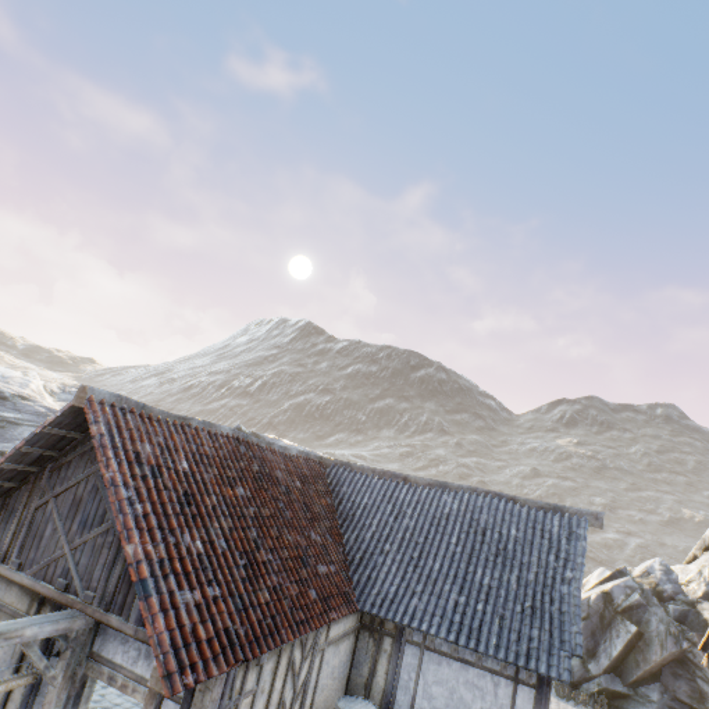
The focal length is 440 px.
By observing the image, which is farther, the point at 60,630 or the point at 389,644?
the point at 389,644

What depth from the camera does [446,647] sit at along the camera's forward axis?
9134 mm

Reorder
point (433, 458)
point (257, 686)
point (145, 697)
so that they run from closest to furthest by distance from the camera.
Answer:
1. point (145, 697)
2. point (257, 686)
3. point (433, 458)

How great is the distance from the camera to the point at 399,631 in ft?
31.4

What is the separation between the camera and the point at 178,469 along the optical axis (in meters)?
7.39

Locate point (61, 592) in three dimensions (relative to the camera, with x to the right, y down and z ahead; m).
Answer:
(-4.22, 3.52, 6.50)

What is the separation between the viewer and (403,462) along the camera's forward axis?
7581cm

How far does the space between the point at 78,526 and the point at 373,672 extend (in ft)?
22.8

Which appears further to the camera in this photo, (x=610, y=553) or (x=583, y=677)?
(x=610, y=553)

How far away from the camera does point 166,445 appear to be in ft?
25.0

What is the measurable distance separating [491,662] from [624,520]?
6448cm

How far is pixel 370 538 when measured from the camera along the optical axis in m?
10.8

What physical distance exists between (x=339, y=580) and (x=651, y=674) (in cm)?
1329

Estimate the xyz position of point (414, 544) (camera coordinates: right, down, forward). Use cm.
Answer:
(149, 469, 1043)

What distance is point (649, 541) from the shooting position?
53.0 m

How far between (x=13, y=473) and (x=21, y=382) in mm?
19341

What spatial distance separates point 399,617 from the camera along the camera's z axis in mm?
8922

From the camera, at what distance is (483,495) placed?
443 inches

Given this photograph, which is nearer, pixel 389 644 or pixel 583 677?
pixel 389 644

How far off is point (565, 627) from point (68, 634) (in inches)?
335

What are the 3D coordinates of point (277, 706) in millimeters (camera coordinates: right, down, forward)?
(-1237, 5782, 6943)

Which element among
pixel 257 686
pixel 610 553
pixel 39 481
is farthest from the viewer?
pixel 610 553

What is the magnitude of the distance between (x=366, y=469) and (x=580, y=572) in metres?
6.02
